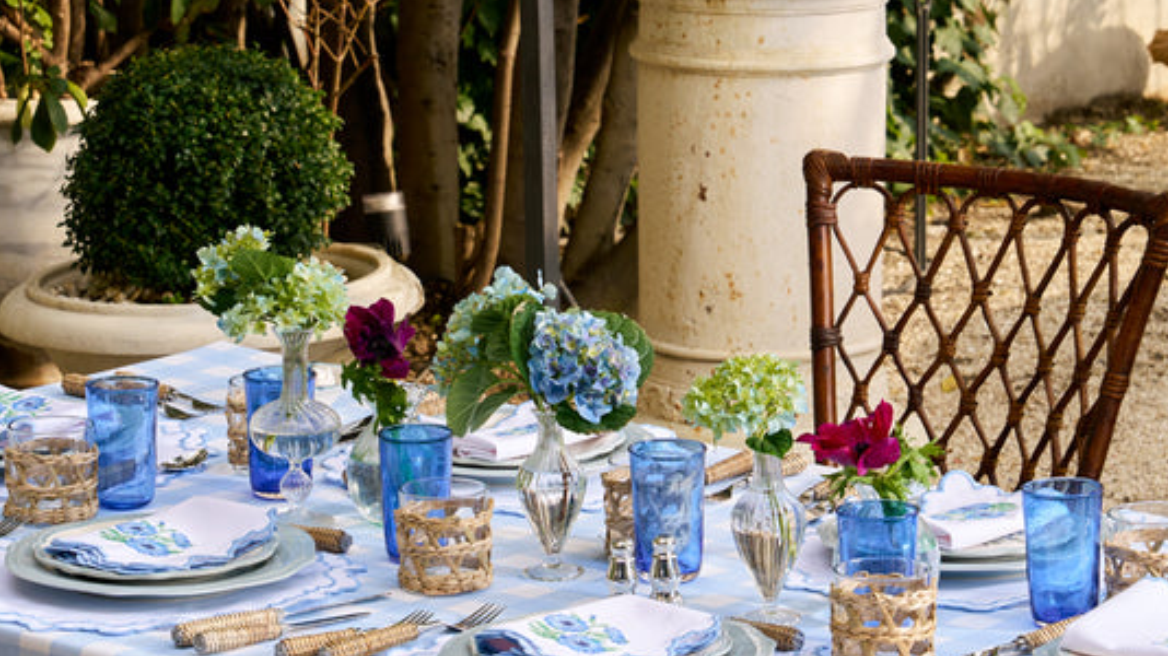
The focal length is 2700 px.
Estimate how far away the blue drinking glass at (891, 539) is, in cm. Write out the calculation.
Edge pixels: (834, 544), (937, 544)
Actual size ≈ 7.5 cm
Apparent size = 937 − 834 = 103 px
Depth = focal length × actual size ÷ apparent size = 2700 × 7.5 ÷ 103 = 196.6 cm
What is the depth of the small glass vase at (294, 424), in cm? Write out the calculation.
Edge pixels: (285, 327), (305, 523)
Actual size ≈ 17.1 cm
Apparent size = √((305 − 285)² + (523 − 327)²) = 197 px
Depth = focal length × actual size ÷ apparent size = 2700 × 17.1 ÷ 197 = 234.4 cm
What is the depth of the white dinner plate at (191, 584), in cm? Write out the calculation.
Edge pixels: (6, 564), (311, 563)
Actual size ≈ 23.4 cm
Apparent size = √((311 − 6)² + (564 − 563)²) = 305 px
Depth = focal length × actual size ÷ apparent size = 2700 × 23.4 ÷ 305 = 207.1 cm
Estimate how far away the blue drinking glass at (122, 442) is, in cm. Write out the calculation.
Edge pixels: (122, 374), (122, 510)
Actual size ≈ 11.5 cm
Apparent size = 510 − 374 = 136 px
Depth = focal length × actual size ÷ apparent size = 2700 × 11.5 ÷ 136 = 228.3 cm
